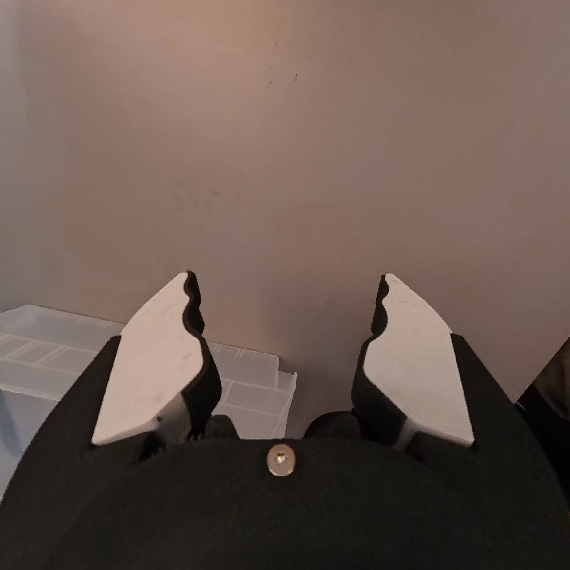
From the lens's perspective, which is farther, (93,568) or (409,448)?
(409,448)

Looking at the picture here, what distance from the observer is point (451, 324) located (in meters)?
0.224

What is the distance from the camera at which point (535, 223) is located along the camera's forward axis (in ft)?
0.610

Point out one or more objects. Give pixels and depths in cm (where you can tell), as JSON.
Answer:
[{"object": "grey table", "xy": [281, 152], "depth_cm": 18.6}, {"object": "clear plastic box", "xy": [41, 344]}]

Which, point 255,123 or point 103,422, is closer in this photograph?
point 103,422

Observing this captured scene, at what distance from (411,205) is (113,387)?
209 mm

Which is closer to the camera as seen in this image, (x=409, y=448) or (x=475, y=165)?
(x=409, y=448)

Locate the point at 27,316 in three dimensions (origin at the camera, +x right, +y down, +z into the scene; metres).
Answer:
(-0.246, 0.030, 0.241)

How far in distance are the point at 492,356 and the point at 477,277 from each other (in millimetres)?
87

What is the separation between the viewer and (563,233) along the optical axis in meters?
0.186

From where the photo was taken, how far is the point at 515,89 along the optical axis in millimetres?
158

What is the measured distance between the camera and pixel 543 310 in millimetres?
210

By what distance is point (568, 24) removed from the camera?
144 mm

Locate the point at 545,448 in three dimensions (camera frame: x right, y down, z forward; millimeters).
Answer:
(398, 249, 368)

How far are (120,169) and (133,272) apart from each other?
8.8cm

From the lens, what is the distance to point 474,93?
0.161 meters

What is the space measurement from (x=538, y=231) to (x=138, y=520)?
0.907ft

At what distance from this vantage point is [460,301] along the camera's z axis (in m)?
0.215
